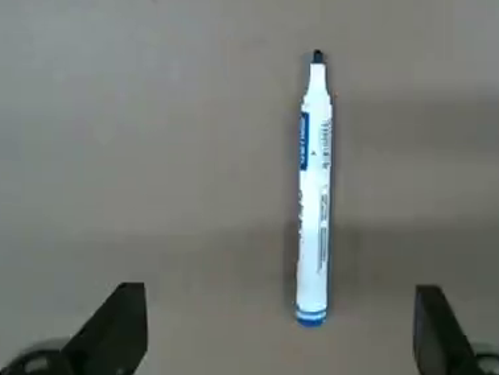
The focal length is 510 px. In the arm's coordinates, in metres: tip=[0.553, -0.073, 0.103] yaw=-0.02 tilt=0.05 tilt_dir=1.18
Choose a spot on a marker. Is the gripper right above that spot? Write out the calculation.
Marker: at (314, 131)
Spot straight below the gripper: (293, 213)
Offset right in the image ≈ 0.011 m
Offset up in the image ≈ 0.043 m
Image right, in the arm's axes = (cos(yaw), sin(yaw)) = (cos(-0.02), sin(-0.02)) = (1.000, -0.020)
Image up, in the arm's axes = (-sin(yaw), cos(yaw)) = (0.020, 1.000)
Move = offset right × image right + offset up × image up = 0.011 × (1.000, -0.020) + 0.043 × (0.020, 1.000) = (0.012, 0.043) m
Target = tip + move = (0.553, -0.073) + (0.012, 0.043) = (0.565, -0.030) m
Distance to move = √(0.012² + 0.043²) = 0.045 m
Lined up (within 0.02 m)? 0.045 ≥ 0.02, so no
